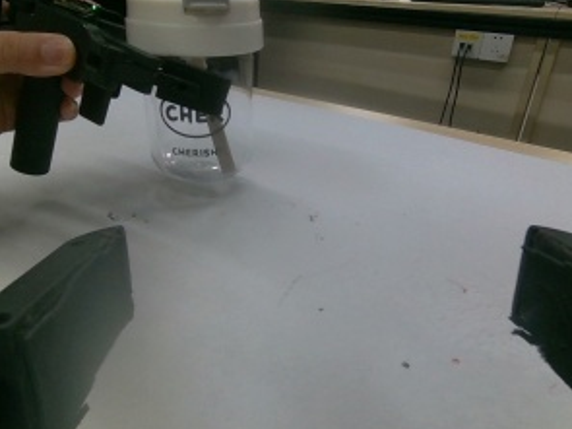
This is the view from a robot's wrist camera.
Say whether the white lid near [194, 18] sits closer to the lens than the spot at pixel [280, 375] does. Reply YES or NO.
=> NO.
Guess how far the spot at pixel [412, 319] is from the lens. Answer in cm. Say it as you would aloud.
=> Twenty centimetres.
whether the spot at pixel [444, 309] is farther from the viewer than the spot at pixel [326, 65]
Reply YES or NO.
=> NO.
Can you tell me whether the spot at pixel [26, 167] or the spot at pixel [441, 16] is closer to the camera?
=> The spot at pixel [26, 167].
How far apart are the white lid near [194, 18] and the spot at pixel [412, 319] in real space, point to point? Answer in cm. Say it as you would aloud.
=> Nineteen centimetres.
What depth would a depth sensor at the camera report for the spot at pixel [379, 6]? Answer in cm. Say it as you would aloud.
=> One hundred forty-two centimetres.
